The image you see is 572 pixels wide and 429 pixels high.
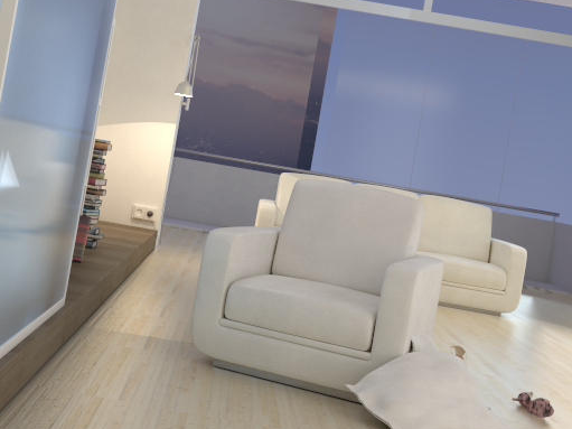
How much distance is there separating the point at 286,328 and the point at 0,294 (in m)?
1.54

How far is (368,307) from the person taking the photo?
163 inches

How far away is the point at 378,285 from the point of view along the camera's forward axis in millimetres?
4595

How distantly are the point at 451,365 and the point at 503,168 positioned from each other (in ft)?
24.5

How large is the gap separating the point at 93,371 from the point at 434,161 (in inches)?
310

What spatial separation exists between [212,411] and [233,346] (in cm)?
70

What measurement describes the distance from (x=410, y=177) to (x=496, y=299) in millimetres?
3299

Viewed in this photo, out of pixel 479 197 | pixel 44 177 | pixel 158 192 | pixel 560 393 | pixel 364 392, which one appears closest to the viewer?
pixel 44 177

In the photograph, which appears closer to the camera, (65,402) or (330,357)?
(65,402)

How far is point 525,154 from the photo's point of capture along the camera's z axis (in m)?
11.2

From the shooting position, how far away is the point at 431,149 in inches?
440

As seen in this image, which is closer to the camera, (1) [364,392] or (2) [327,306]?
(1) [364,392]

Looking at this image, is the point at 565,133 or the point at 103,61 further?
the point at 565,133

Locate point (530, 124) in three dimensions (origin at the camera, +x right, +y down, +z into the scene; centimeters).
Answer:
(272, -101, 1123)

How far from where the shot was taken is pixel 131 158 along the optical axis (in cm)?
845

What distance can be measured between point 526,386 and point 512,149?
640cm

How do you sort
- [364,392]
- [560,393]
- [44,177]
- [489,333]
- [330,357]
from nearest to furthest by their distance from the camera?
[44,177], [364,392], [330,357], [560,393], [489,333]

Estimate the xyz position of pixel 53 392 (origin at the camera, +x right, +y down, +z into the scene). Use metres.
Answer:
(-0.79, 0.60, 3.39)

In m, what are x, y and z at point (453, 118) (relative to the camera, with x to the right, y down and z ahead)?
(1.87, -1.08, 11.18)

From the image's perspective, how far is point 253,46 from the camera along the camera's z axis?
1710 centimetres

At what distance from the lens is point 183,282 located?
6.72 metres

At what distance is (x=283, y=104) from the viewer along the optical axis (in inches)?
700

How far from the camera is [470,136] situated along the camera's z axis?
441 inches
